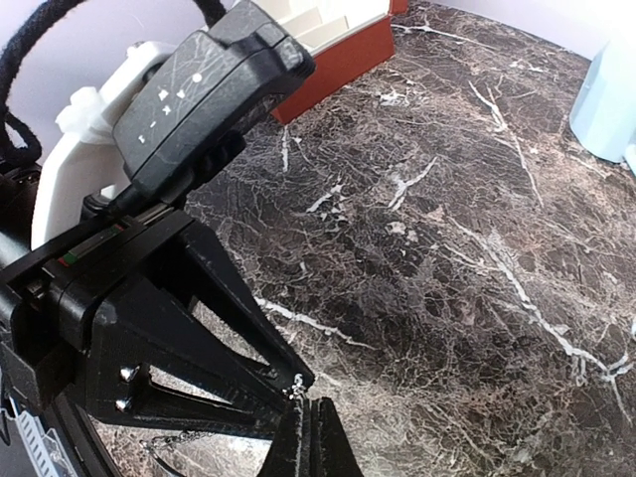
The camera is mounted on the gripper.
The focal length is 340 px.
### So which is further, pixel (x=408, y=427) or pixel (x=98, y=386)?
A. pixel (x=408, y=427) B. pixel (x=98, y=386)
A

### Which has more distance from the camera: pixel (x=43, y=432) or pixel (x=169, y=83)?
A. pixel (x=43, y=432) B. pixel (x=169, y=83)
A

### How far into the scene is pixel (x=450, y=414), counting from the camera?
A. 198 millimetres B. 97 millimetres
A

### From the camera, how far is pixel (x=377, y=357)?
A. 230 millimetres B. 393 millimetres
A

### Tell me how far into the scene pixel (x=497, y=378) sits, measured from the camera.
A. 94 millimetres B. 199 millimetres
B

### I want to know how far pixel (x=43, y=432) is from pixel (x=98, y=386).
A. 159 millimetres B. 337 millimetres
B

